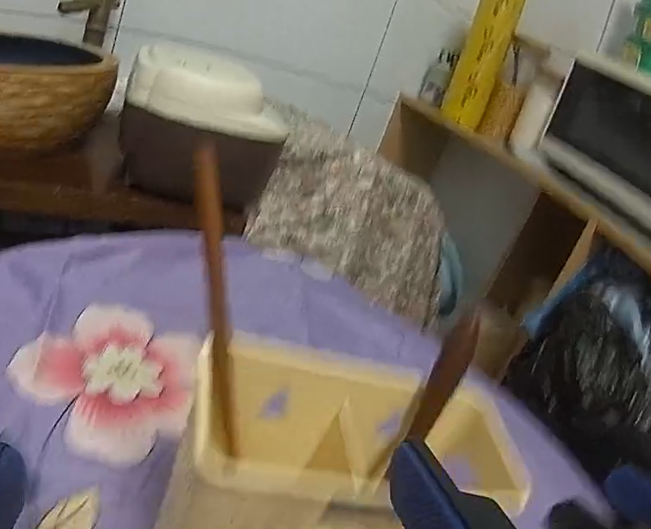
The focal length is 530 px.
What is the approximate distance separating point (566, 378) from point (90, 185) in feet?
2.45

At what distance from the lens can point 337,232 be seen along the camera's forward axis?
0.81 m

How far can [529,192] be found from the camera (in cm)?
114.2

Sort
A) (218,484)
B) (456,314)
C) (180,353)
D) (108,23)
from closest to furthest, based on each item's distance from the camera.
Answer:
(218,484) < (180,353) < (108,23) < (456,314)

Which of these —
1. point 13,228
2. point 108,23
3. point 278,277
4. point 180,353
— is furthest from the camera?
point 108,23

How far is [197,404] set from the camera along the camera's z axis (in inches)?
6.92

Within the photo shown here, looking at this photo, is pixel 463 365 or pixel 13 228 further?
pixel 13 228

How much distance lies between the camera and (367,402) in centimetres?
24.0

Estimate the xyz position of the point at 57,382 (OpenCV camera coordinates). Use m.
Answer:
(-0.189, 0.084, 0.337)

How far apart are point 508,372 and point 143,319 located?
66.7cm

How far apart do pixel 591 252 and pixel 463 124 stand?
44.9 cm

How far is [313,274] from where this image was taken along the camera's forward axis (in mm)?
609

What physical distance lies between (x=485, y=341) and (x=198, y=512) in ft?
3.43

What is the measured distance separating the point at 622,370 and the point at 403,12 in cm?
92.4

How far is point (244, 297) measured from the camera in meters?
0.52

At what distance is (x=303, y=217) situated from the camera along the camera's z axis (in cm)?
80.1

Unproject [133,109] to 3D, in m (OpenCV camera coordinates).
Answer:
(-0.239, -0.205, 0.633)

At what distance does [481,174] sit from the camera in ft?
4.20

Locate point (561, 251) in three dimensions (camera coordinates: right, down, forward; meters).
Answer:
(0.533, -0.037, 1.107)

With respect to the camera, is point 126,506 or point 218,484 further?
point 126,506

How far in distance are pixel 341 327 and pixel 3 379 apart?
0.33m

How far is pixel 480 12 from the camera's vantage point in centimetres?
106.8
